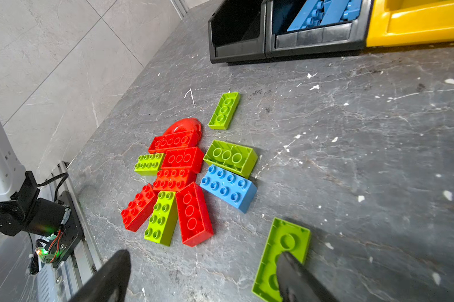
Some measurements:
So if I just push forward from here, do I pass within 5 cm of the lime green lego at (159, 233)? nope
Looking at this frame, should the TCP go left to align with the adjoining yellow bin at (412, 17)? nope
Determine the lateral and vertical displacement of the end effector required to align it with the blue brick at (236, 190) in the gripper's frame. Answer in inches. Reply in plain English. To center the blue brick at (236, 190) on the tool axis, the gripper moves 1.5 in to the right and 1.9 in down.
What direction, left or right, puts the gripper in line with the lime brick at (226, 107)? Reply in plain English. Compared with the jaws, the lime brick at (226, 107) is off to the right.
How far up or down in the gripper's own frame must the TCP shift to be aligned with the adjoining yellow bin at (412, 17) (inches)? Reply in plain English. For the arm to point straight at the adjoining yellow bin at (412, 17), its up/down shift in the gripper's frame is 4.3 in up.
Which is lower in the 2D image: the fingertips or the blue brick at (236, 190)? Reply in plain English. The fingertips are lower in the 2D image.
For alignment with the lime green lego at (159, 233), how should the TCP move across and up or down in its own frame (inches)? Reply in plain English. The in-plane displacement from the gripper axis to the lime green lego at (159, 233) amounts to 2.1 in to the left and 4.4 in down.
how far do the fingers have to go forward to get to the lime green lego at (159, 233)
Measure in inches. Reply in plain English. In the gripper's forward direction, the gap from the tips to the lime green lego at (159, 233) measures 4.4 in.
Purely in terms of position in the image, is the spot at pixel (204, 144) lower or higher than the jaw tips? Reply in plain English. In the image, the spot at pixel (204, 144) appears higher than the jaw tips.
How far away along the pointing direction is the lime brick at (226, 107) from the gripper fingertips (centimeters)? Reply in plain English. Ignoring sideways offset, the lime brick at (226, 107) is ahead of the fingertips along the gripper's pointing direction by 24.4 cm.
